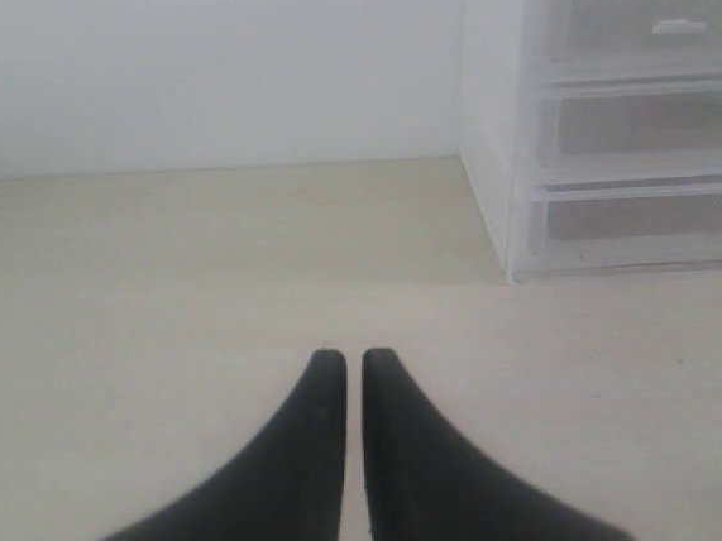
the surface at (109, 354) distance to camera ... 0.42 meters.
the surface at (378, 417) distance to camera ... 0.09 meters.
the surface at (617, 175) distance to camera ... 0.43 meters.
the surface at (554, 349) distance to camera ... 0.40 meters.
